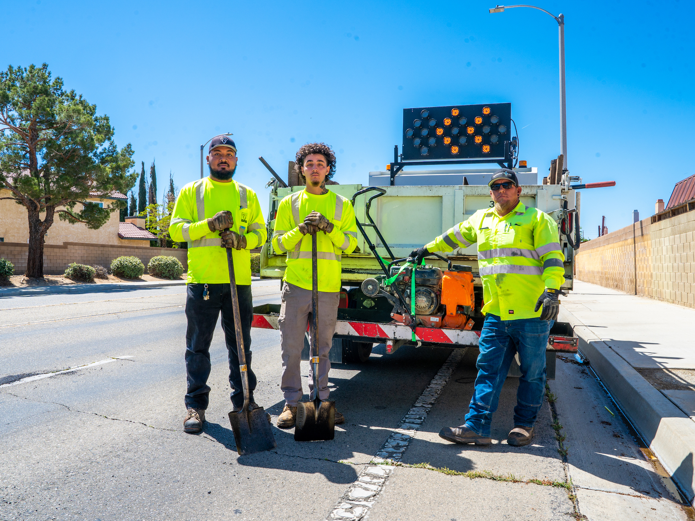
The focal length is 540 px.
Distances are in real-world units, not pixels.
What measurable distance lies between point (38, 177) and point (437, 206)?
21.8 m

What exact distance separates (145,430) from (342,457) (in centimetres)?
152

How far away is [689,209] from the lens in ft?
43.2

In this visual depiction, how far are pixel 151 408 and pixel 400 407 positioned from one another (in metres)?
2.11

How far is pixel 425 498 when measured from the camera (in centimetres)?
292

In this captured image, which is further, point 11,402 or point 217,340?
point 217,340

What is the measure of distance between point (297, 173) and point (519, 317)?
10.4 feet

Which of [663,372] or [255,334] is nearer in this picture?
[663,372]

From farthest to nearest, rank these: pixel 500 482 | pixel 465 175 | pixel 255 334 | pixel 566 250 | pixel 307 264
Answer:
pixel 255 334 → pixel 465 175 → pixel 566 250 → pixel 307 264 → pixel 500 482

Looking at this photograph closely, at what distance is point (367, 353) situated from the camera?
6.57m

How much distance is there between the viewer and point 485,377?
3901mm

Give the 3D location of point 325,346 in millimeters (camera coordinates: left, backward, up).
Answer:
(170, -4104, -654)

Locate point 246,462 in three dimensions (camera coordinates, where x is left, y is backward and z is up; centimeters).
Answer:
(62, -336, -126)

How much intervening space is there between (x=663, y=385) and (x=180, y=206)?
448 cm

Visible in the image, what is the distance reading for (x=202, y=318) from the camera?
3995mm

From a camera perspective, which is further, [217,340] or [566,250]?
[217,340]

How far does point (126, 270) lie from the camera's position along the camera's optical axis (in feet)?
90.3

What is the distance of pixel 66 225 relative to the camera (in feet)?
109

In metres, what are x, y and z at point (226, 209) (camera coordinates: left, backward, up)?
(0.91, -4.09, 0.39)

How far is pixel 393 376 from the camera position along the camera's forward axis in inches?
234

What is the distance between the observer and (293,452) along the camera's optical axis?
356 cm

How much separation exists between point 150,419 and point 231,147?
2205mm

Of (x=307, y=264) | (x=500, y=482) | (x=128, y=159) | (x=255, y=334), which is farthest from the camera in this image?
(x=128, y=159)
